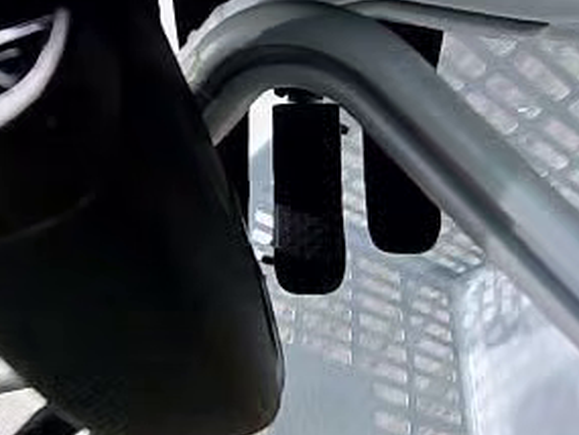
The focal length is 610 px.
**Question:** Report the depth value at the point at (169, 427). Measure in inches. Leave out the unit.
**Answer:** 3

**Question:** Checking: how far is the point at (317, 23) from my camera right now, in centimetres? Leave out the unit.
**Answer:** 8

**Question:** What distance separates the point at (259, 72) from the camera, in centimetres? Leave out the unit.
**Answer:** 8

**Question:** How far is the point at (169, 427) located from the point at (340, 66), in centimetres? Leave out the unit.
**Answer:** 6

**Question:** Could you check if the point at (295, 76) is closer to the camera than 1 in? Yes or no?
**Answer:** no

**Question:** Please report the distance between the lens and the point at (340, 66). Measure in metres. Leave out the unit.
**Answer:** 0.08

